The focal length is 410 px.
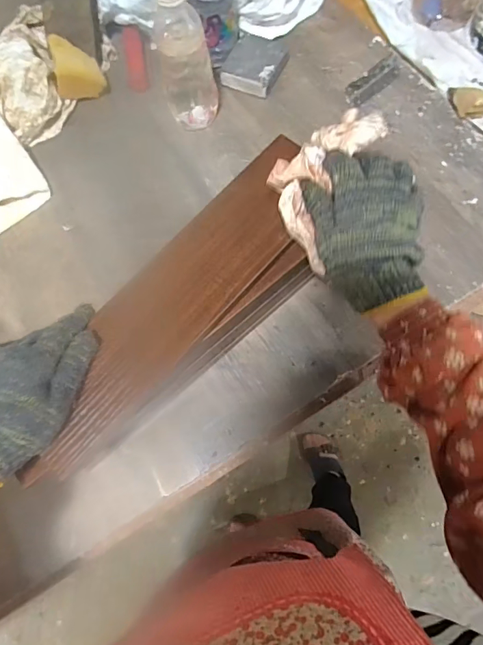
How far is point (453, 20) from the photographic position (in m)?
0.584

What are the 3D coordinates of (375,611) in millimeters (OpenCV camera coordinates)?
(78, 169, 241)

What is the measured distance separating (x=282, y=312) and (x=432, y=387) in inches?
7.51

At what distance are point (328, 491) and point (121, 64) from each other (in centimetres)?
105.0

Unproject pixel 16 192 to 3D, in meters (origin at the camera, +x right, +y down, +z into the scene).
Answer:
(-0.282, -0.163, 0.516)

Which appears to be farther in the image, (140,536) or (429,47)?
(140,536)

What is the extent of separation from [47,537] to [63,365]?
207 millimetres

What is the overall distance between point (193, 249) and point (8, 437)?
0.203 meters

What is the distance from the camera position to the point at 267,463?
3.947 ft

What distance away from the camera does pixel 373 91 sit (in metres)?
0.555

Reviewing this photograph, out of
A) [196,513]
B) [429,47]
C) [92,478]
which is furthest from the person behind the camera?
[196,513]

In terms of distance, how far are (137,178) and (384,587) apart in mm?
483

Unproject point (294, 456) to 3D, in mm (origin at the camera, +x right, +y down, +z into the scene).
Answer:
(153, 386, 1192)

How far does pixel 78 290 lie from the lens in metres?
0.474

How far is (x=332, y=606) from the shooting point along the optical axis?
25.2cm

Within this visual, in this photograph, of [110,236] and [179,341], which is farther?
[110,236]

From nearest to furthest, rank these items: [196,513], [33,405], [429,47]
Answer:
[33,405], [429,47], [196,513]

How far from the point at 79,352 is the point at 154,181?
273mm

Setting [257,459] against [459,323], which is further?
[257,459]

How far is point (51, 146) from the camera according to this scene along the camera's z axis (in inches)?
21.55

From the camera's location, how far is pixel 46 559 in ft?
1.351

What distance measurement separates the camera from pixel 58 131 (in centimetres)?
55.6

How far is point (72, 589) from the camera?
1.161 meters
